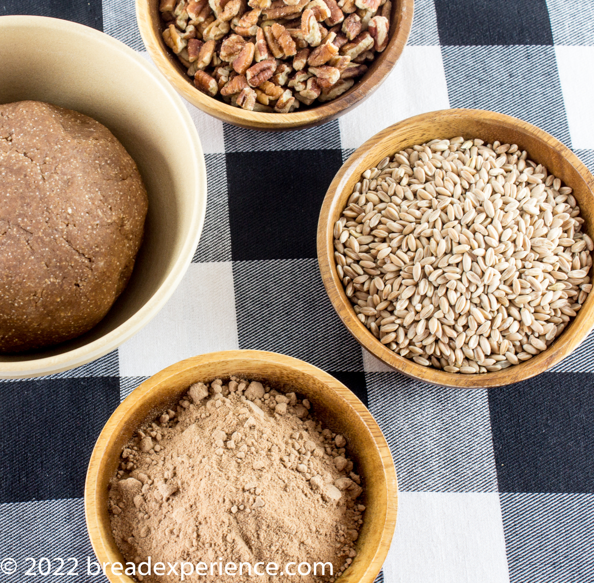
1. Give me the range from the camera to the chopped pecan near [310, 28].
0.311 metres.
2. Give an estimate of the overall length of the chopped pecan near [310, 28].
0.014 metres.
